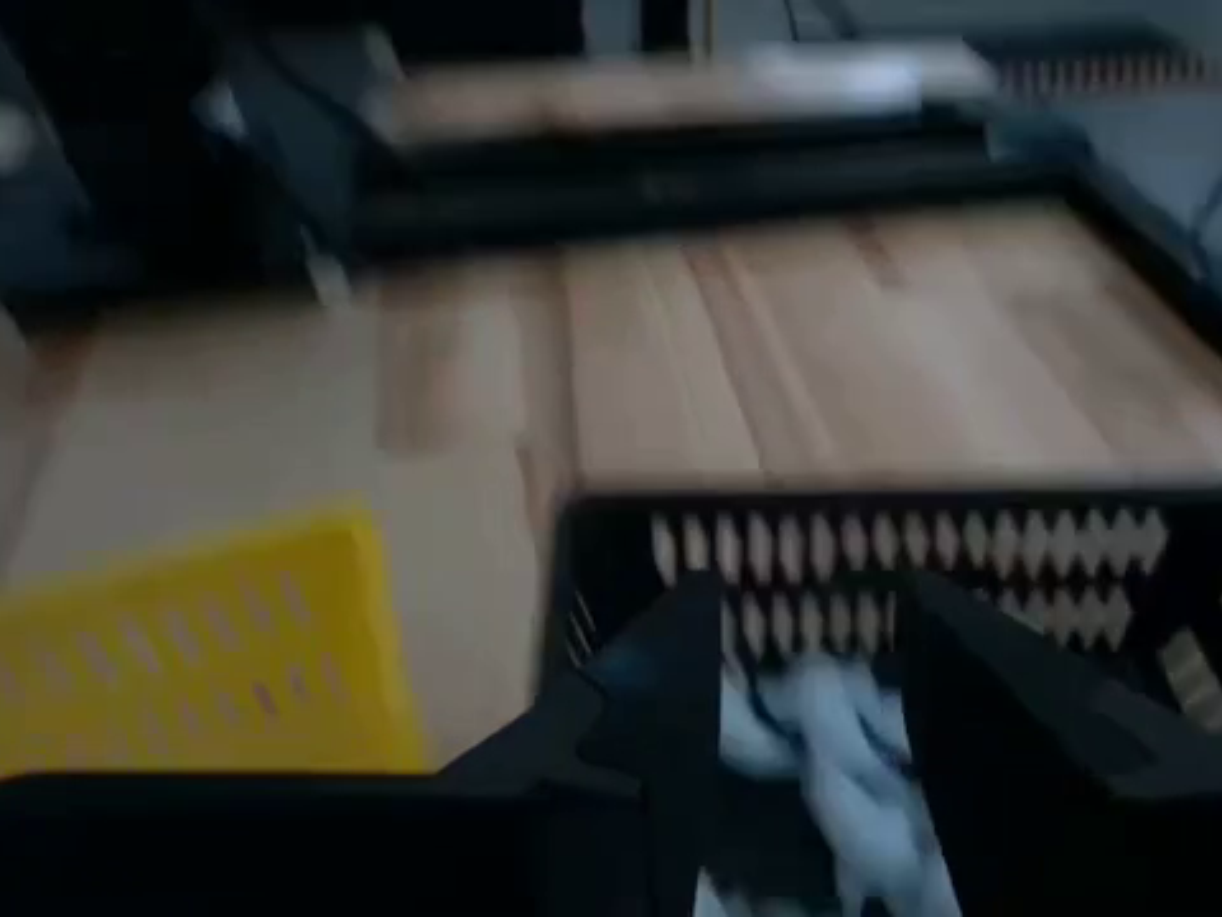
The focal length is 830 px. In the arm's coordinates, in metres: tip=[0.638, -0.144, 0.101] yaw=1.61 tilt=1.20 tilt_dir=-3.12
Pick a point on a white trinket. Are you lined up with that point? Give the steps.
White trinket: pixel (795, 719)
Going straight down, the gripper lands at: (753, 871)
Offset right in the picture: about 0.009 m
Offset up in the picture: about 0.031 m
Picture right, in the arm's axes = (cos(yaw), sin(yaw)) = (cos(1.61), sin(1.61)) = (-0.039, 0.999)
Picture up, in the arm's axes = (-sin(yaw), cos(yaw)) = (-0.999, -0.039)
Move = offset right * picture right + offset up * picture up = 0.009 * (-0.039, 0.999) + 0.031 * (-0.999, -0.039) = (-0.031, 0.008) m
New position = tip + move = (0.638, -0.144) + (-0.031, 0.008) = (0.607, -0.136) m
Length of the move = sqrt((-0.031)^2 + 0.008^2) = 0.032 m
Lined up (within 0.02 m)? 0.032 >= 0.02, so no
